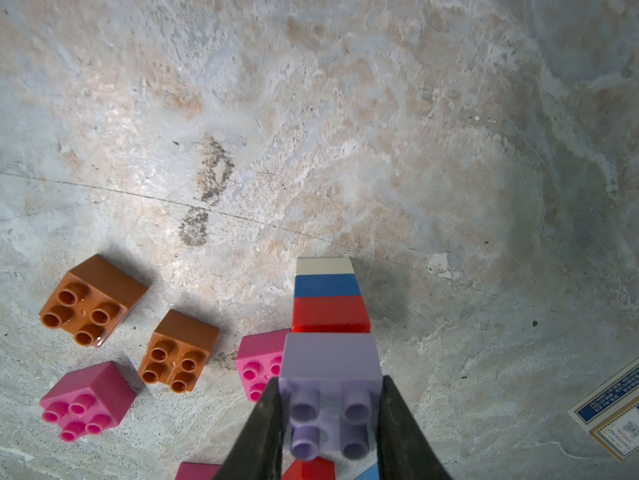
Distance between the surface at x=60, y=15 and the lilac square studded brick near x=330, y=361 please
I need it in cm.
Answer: Close to 16.5 cm.
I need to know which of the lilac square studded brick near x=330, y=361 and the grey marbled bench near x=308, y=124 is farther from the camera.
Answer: The grey marbled bench lies farther out.
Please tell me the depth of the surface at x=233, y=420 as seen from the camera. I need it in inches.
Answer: It's roughly 7.9 in from the lens.
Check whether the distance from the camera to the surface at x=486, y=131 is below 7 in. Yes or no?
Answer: Yes
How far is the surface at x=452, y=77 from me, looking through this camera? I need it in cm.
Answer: It's about 12.7 cm away.
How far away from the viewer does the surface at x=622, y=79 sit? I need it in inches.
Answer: 5.2 in from the camera.
